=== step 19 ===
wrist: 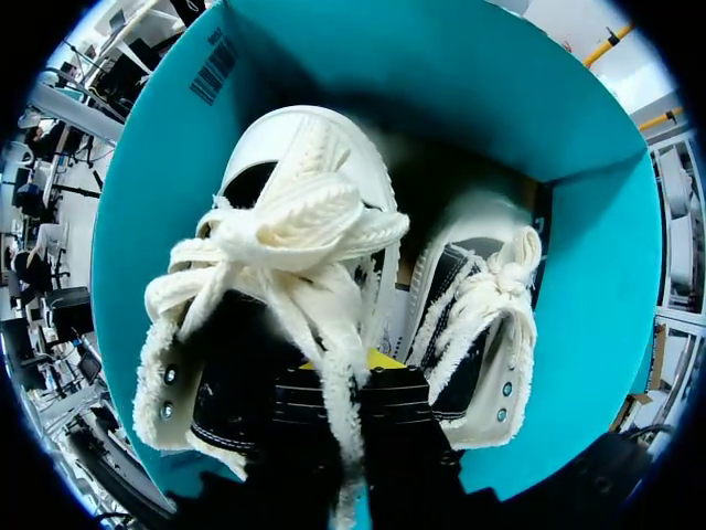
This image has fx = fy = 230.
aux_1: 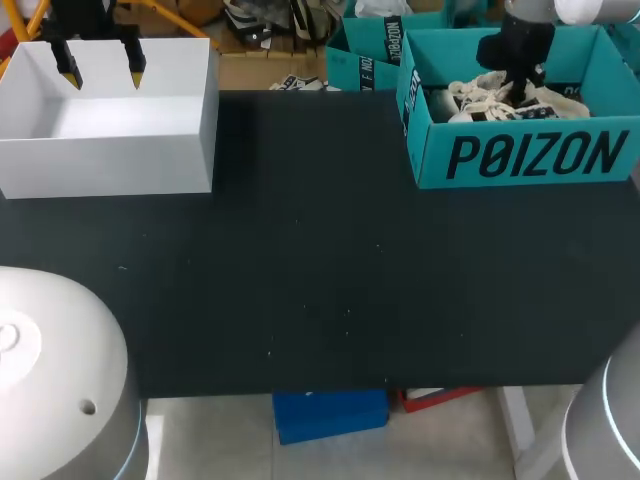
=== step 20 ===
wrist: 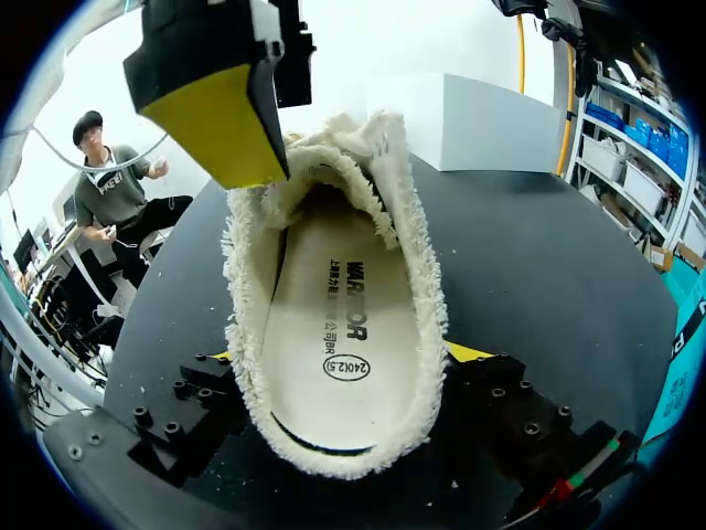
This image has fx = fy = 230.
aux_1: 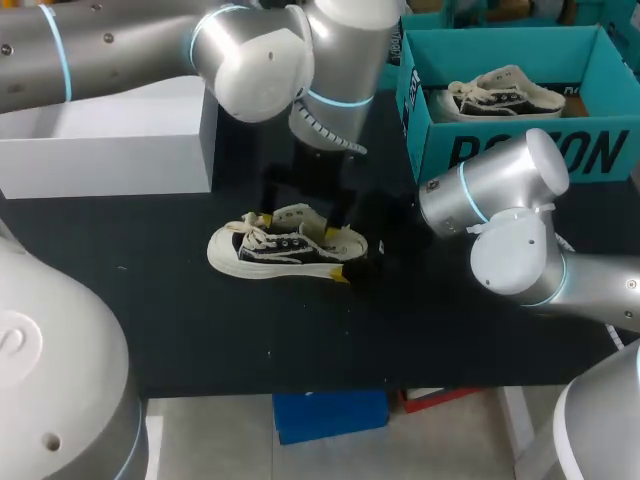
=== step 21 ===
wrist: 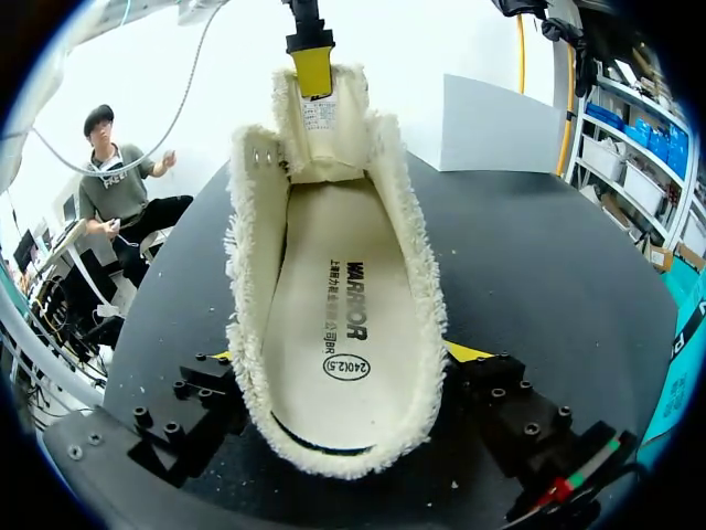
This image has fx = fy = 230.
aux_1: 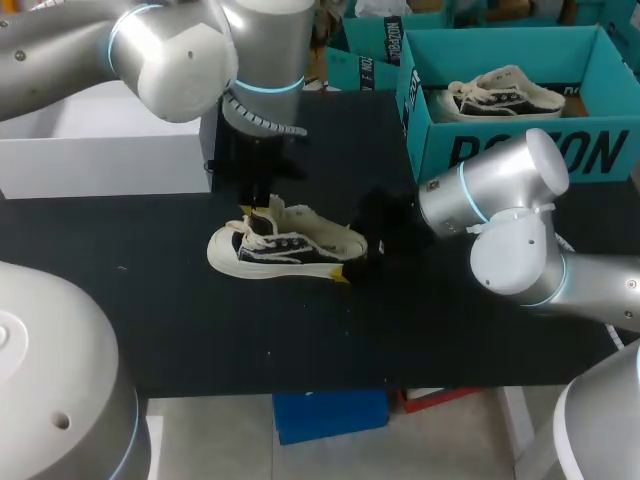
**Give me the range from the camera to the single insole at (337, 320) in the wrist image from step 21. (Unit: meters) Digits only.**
0.097

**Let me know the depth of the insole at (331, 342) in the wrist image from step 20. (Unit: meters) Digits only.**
0.090

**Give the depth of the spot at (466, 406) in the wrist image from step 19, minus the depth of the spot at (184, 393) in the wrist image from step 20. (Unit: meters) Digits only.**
0.069

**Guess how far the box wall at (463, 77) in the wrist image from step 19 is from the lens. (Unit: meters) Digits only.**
0.094

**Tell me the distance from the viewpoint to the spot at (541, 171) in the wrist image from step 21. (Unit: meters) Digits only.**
0.317

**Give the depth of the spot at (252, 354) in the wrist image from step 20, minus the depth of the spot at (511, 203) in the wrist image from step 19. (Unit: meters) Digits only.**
-0.073

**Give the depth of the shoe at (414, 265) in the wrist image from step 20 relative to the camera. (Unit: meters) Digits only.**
0.080

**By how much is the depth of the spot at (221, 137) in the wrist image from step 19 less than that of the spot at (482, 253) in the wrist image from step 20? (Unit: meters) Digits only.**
0.067

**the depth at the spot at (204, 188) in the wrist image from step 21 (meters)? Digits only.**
0.345

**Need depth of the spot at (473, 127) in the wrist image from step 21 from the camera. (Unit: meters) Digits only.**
0.250

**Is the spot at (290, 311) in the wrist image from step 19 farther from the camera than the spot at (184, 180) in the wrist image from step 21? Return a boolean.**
False

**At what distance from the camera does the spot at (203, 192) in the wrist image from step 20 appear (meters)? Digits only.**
0.326

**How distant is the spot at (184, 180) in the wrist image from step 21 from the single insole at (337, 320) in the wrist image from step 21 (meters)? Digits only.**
1.787

